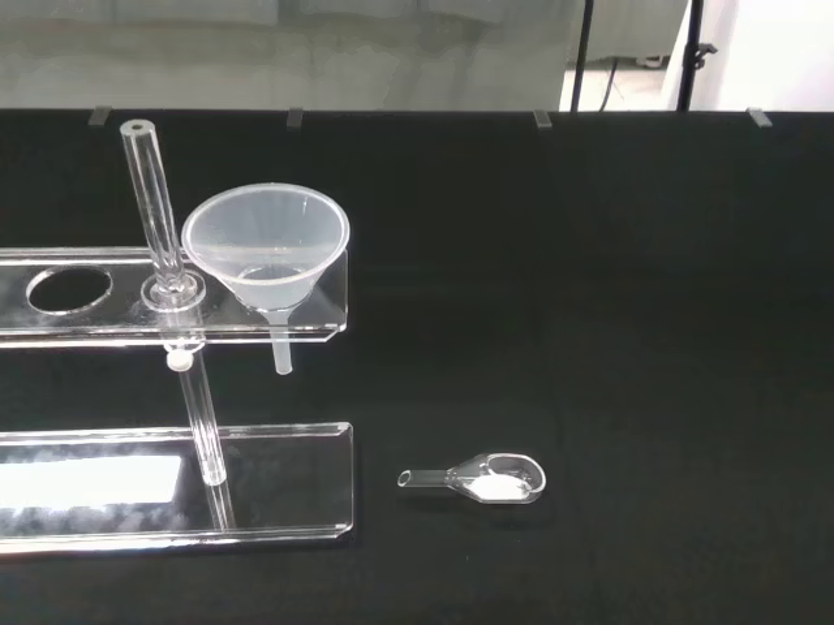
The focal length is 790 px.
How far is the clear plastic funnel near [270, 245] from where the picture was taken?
Its depth is about 18.6in.
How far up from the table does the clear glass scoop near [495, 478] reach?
It stands 0.8in high.
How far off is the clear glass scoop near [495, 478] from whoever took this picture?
Somewhere near 22.9in.
